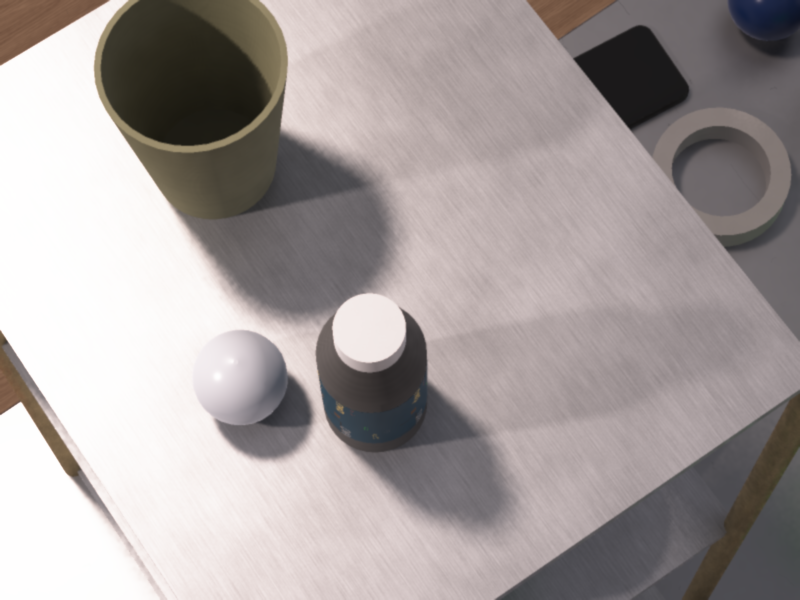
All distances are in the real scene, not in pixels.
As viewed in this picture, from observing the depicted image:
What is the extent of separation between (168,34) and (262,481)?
0.675 feet

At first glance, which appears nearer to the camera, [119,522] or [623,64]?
[119,522]

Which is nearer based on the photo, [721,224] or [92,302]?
[92,302]

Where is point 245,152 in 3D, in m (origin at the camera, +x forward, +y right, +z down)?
(0.896, -0.067, -0.064)

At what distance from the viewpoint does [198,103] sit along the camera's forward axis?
984mm

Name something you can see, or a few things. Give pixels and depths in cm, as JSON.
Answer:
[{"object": "cup", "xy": [197, 97], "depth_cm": 97.9}, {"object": "ball", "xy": [239, 377], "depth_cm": 90.4}]

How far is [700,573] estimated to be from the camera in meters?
1.323

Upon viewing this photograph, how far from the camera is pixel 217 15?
3.018 ft

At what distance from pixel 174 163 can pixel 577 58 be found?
797 millimetres

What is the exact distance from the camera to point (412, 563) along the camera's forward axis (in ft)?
3.006

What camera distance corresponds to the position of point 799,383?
3.093 feet

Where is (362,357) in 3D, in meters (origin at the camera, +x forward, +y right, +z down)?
(0.842, -0.015, 0.023)

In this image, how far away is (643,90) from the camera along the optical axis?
1.628 meters

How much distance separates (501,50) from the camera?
1.003m

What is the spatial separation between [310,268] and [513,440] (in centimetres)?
12.6

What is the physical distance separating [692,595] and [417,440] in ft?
1.622

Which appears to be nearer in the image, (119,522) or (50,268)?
(50,268)

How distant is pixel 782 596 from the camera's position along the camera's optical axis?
4.908 feet
